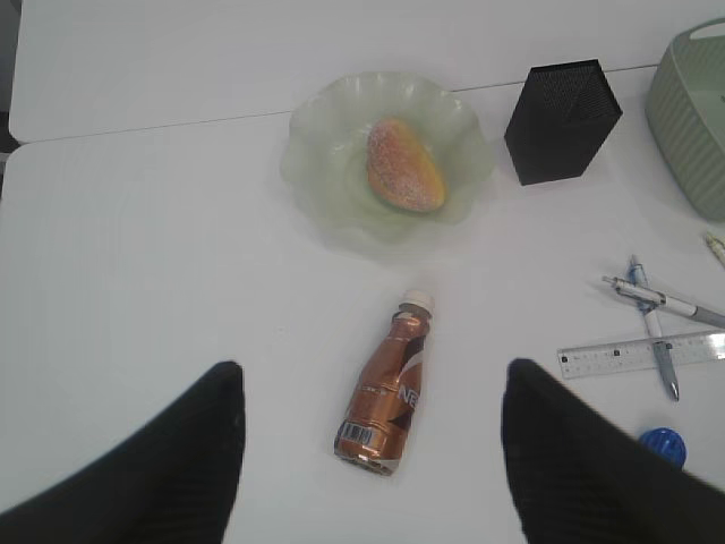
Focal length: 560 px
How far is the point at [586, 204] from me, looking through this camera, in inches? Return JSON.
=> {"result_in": 24.5}
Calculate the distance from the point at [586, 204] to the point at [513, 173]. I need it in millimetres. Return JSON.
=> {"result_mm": 86}
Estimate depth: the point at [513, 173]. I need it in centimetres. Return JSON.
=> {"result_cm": 63.9}
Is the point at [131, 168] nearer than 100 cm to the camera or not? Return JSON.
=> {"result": true}
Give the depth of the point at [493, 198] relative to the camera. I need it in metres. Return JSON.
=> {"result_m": 0.625}
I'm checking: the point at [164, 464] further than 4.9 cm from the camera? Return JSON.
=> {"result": true}
